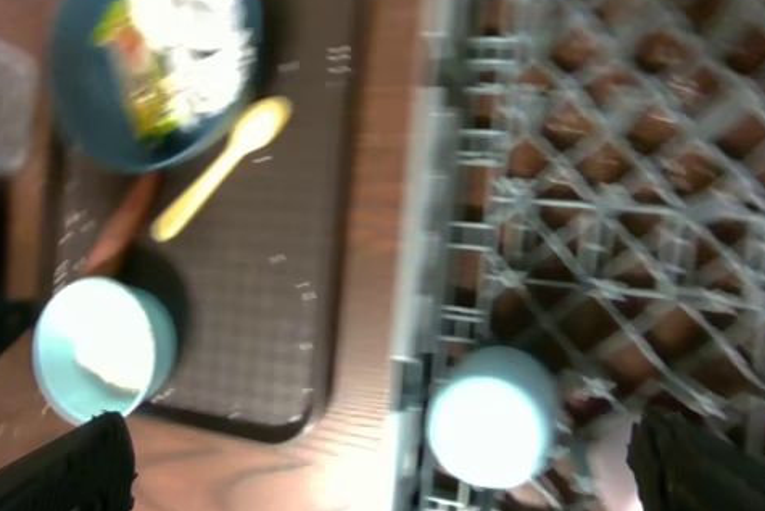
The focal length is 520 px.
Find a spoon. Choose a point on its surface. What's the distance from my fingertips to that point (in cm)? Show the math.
Where the fingertips would meet: pixel (370, 455), depth ≈ 9.5 cm
Spoon: pixel (260, 123), depth ≈ 43.0 cm
Ahead = object depth − fingertip depth = 43.0 − 9.5 = 33.5 cm
Right of the fingertips ≈ -9.2 cm
Down from the fingertips ≈ -15.0 cm
Distance = √(ahead² + right² + down²) = √(33.5² + (-9.2)² + (-15.0)²) = 37.8 cm
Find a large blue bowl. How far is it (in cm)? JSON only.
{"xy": [84, 83], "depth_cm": 46.0}
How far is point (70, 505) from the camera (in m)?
0.08
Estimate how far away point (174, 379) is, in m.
0.46
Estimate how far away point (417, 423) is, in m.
0.34
